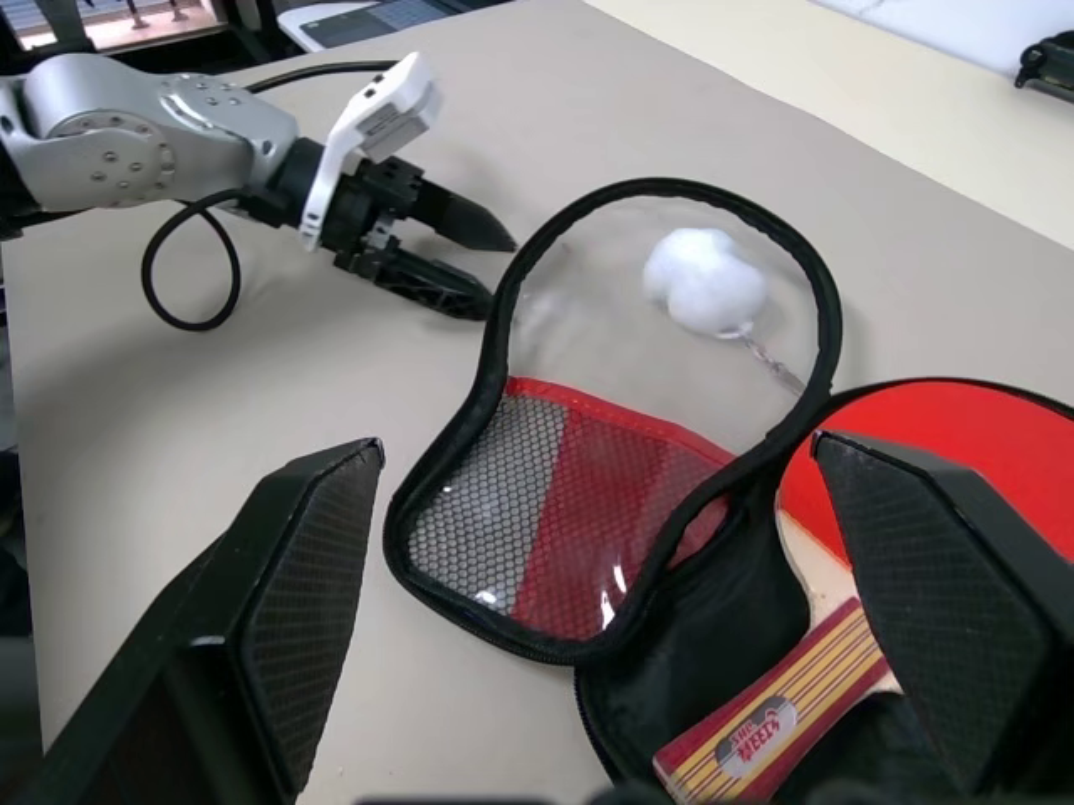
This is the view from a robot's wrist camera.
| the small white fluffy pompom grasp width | 0.067 metres |
